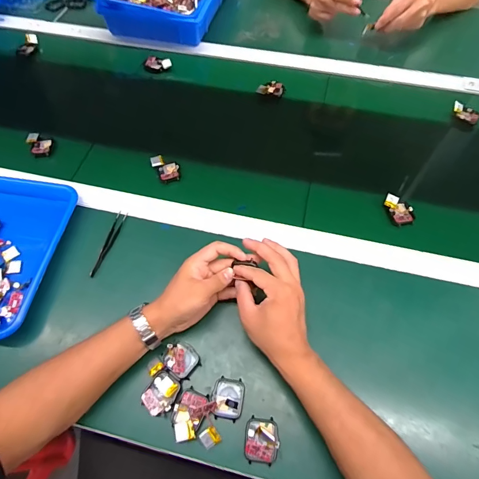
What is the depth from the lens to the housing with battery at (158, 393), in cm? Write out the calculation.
Edge pixels: (174, 376), (148, 412)
True size across the view ≈ 5.6 cm
Apparent size = sqrt((174 - 148)^2 + (412 - 376)^2) = 44 px
Focal length ≈ 340 px
Depth = focal length * true size / apparent size = 340 * 5.6 / 44 = 43.3 cm
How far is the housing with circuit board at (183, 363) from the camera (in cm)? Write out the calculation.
Edge pixels: (167, 344), (194, 368)
True size across the view ≈ 4.8 cm
Apparent size = sqrt((194 - 167)^2 + (368 - 344)^2) = 36 px
Depth = focal length * true size / apparent size = 340 * 4.8 / 36 = 45.3 cm
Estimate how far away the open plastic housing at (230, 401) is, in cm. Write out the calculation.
Edge pixels: (227, 378), (227, 419)
True size across the view ≈ 5.2 cm
Apparent size = 419 - 378 = 41 px
Depth = focal length * true size / apparent size = 340 * 5.2 / 41 = 43.1 cm
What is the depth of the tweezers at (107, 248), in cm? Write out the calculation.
Edge pixels: (123, 213), (92, 278)
True size across the view ≈ 11.1 cm
Apparent size = sqrt((123 - 92)^2 + (278 - 213)^2) = 72 px
Depth = focal length * true size / apparent size = 340 * 11.1 / 72 = 52.4 cm
